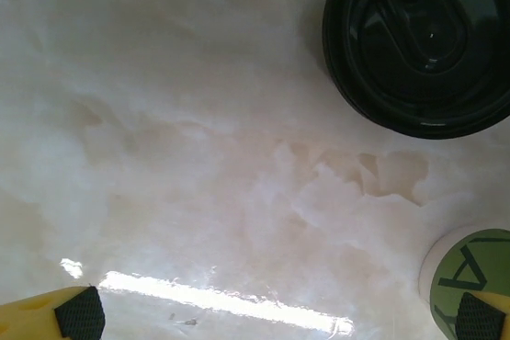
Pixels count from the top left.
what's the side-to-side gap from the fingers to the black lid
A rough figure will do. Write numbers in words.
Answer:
seven centimetres to the right
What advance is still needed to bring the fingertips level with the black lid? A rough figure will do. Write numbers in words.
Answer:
nine centimetres
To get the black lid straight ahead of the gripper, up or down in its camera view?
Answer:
up
